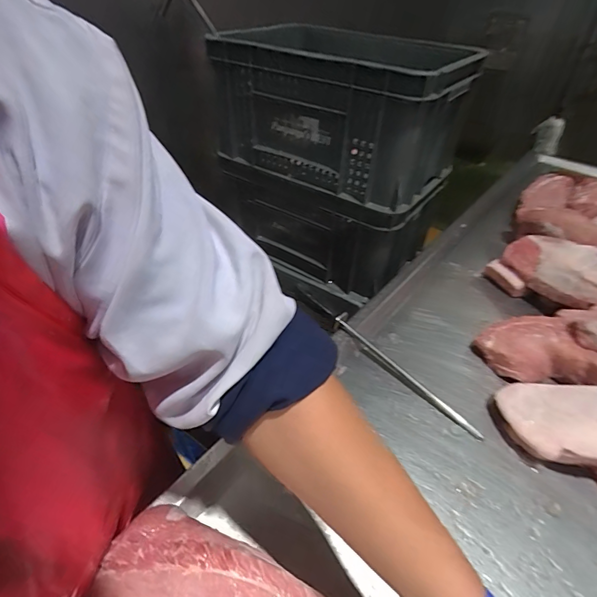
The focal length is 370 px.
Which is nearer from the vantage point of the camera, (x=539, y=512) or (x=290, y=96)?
(x=539, y=512)

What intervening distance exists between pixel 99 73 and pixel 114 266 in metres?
0.109

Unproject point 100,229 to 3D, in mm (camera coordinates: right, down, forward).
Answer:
(-116, -40, 218)

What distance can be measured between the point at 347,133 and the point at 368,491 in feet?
2.088

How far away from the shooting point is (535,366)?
2.102ft

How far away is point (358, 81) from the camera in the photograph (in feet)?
2.063

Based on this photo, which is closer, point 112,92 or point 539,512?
point 112,92

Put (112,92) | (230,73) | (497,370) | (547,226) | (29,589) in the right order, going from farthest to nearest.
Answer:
(547,226) → (230,73) → (497,370) → (29,589) → (112,92)

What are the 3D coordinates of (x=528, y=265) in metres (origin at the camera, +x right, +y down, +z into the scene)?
(0.511, -0.074, 0.827)

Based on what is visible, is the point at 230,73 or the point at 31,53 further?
the point at 230,73

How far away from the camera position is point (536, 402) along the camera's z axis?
56.9cm

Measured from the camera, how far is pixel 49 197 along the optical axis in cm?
19.5

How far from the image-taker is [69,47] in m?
0.202

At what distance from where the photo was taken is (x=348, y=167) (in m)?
0.749

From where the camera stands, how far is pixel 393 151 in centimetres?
68.9

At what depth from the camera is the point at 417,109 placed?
2.029 feet

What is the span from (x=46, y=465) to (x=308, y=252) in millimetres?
739

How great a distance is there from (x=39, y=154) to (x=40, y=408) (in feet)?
0.517

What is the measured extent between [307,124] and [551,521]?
0.771 metres

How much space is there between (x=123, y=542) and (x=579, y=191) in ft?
4.828

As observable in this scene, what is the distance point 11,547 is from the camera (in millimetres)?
245

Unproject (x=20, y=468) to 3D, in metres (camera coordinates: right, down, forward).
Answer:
(-0.179, 0.109, 0.240)

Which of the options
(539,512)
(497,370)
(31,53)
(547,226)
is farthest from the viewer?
(547,226)
